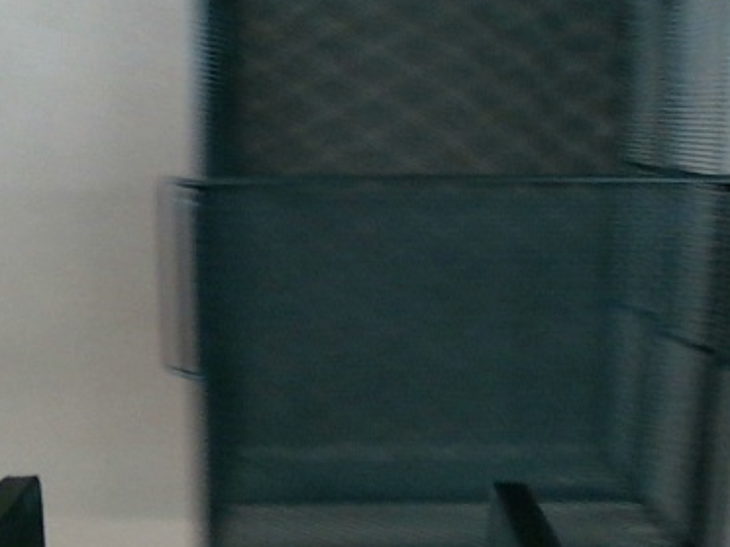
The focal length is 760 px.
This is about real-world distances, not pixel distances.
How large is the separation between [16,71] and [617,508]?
0.432m

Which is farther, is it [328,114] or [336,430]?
[336,430]

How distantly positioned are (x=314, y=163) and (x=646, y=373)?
0.230 m

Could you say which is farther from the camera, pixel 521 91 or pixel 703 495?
pixel 521 91

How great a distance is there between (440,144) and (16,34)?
10.28 inches

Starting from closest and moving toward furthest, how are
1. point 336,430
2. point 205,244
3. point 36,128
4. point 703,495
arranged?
point 205,244 < point 703,495 < point 36,128 < point 336,430

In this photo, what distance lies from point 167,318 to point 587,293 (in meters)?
0.262

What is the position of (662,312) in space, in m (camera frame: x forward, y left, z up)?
(0.431, -0.164, -0.021)

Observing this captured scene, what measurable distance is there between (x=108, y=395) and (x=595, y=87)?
35.8 cm

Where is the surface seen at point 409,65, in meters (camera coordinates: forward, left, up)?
(0.447, -0.026, 0.124)

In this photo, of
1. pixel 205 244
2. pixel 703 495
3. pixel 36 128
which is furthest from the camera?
pixel 36 128

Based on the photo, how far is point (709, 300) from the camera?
0.370 meters

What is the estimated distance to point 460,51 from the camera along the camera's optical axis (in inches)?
17.65

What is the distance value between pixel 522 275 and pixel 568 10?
0.161 meters

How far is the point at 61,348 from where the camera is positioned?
18.59 inches

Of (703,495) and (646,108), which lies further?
(646,108)

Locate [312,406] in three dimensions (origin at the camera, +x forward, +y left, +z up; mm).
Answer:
(483, 33, -83)

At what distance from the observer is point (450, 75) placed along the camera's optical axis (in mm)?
451

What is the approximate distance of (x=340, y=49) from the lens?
1.449ft

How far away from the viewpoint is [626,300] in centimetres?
48.1

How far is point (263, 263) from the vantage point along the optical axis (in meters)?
0.458

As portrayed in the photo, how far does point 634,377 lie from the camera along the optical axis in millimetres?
472

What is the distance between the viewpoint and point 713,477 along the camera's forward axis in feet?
1.218
